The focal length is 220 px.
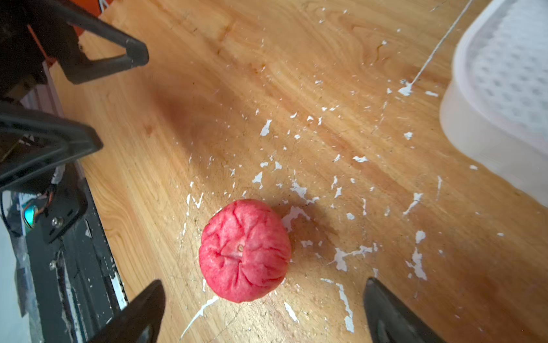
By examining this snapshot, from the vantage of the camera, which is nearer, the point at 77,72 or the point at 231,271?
the point at 231,271

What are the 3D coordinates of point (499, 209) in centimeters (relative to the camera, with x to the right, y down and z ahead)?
(16.4, 2.6, 16.7)

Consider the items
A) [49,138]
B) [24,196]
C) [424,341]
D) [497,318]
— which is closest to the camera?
[424,341]

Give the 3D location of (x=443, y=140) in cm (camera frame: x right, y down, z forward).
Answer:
(14.2, -2.5, 19.0)

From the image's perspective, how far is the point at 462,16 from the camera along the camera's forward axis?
0.214 metres

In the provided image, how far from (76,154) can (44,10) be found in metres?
0.112

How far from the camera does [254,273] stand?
14.5 centimetres

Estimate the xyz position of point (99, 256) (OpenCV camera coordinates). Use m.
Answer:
(-0.216, 0.098, 0.262)

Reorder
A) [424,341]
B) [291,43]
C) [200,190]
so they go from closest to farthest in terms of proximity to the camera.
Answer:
[424,341] < [200,190] < [291,43]

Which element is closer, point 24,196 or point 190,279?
point 190,279

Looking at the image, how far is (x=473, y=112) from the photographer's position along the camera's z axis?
13.2 cm

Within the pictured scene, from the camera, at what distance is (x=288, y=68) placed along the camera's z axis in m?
0.256

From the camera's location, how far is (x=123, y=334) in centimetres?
6.6

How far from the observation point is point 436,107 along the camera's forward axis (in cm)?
19.9

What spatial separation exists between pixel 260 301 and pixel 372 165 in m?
0.151

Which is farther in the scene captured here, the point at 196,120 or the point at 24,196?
the point at 24,196

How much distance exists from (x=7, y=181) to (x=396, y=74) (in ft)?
1.029

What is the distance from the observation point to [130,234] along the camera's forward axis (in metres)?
0.256

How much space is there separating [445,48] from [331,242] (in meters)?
0.200

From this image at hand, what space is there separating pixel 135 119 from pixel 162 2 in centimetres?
22.2

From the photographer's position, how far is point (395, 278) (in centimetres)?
17.3

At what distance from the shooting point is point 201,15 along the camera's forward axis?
33.4cm

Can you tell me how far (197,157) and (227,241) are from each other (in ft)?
0.448
